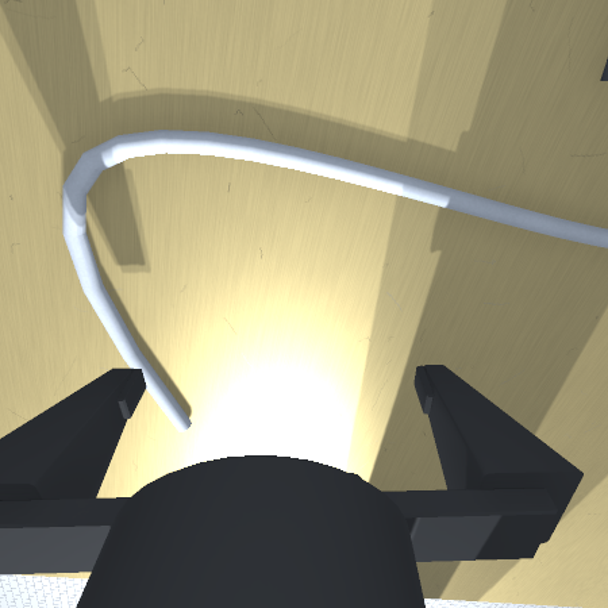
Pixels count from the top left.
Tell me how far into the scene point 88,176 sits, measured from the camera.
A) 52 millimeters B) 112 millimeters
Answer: B
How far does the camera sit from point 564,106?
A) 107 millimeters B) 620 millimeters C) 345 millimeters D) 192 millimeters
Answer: A
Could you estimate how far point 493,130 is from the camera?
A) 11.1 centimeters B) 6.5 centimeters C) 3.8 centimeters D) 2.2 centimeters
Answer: A
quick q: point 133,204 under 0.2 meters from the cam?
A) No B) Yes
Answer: B
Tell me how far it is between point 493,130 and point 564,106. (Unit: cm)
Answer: 2.0 centimeters
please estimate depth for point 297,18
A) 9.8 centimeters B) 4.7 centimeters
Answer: A
